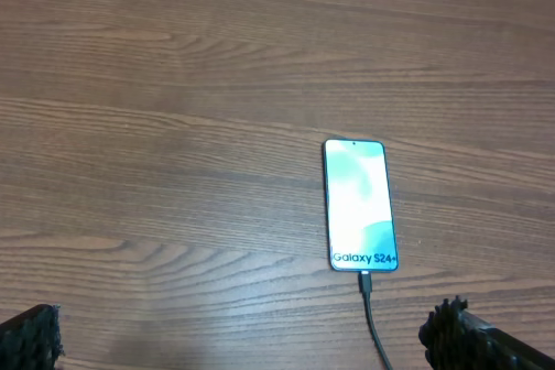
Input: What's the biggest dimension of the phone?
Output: 15.5 centimeters.
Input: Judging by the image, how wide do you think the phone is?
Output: 7.5 centimeters.
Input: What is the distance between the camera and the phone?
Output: 40.5 centimeters.
